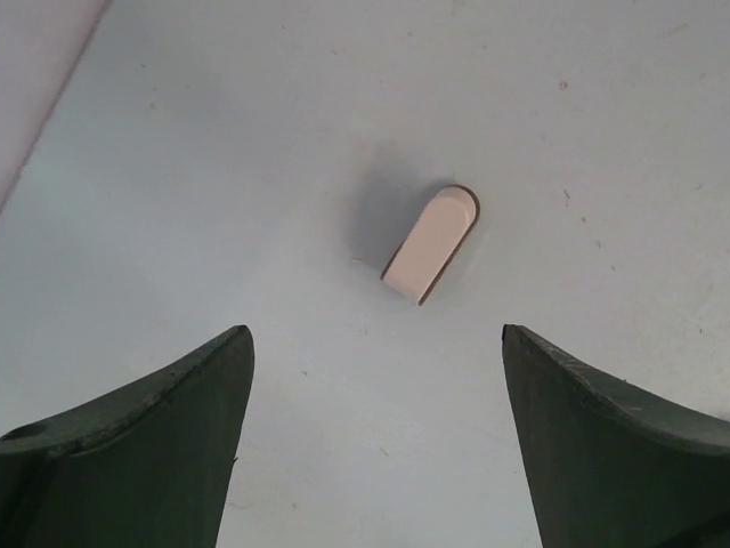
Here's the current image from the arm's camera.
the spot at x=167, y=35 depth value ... 286 mm.
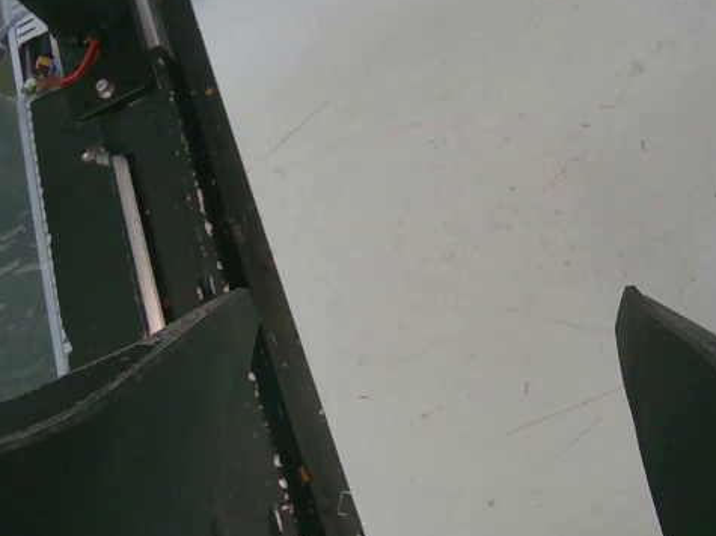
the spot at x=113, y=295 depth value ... 464 mm.
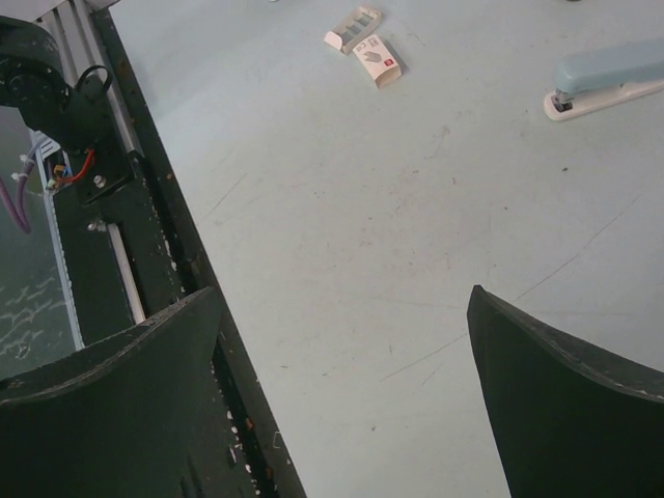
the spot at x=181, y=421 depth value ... 117 mm.
